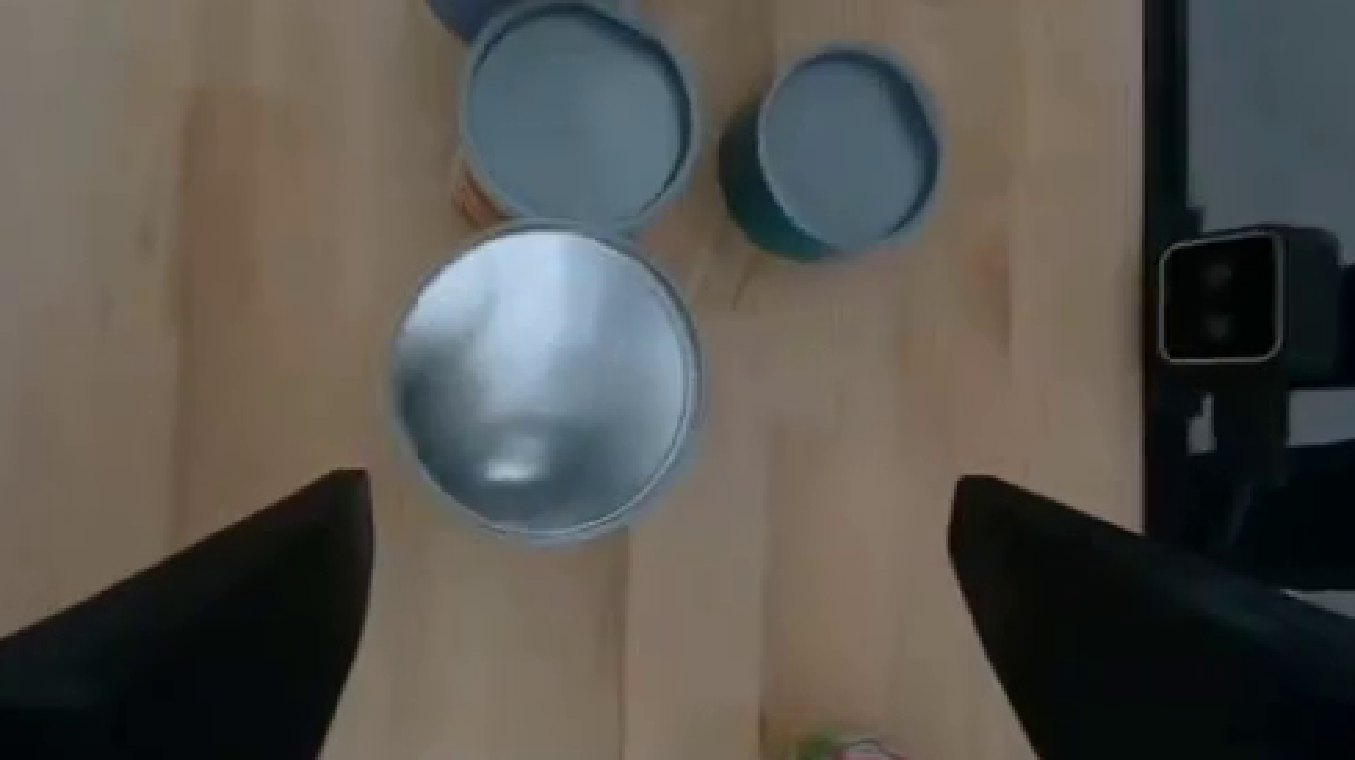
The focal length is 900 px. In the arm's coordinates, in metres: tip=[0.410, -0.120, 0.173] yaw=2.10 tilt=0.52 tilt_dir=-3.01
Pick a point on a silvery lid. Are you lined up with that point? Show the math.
Silvery lid: pixel (548, 382)
Spot straight below the gripper: (565, 509)
Error right in the picture ≈ -0.004 m
Error up in the picture ≈ 0.027 m
Picture right, in the arm's axes = (cos(yaw), sin(yaw)) = (cos(2.10), sin(2.10)) = (-0.505, 0.863)
Picture up, in the arm's axes = (-sin(yaw), cos(yaw)) = (-0.863, -0.505)
Move = error right * picture right + error up * picture up = -0.004 * (-0.505, 0.863) + 0.027 * (-0.863, -0.505) = (-0.021, -0.017) m
Target = tip + move = (0.410, -0.120) + (-0.021, -0.017) = (0.389, -0.137) m
Length of the move = sqrt((-0.021)^2 + (-0.017)^2) = 0.027 m
Lined up (within 0.02 m)? 0.027 >= 0.02, so no
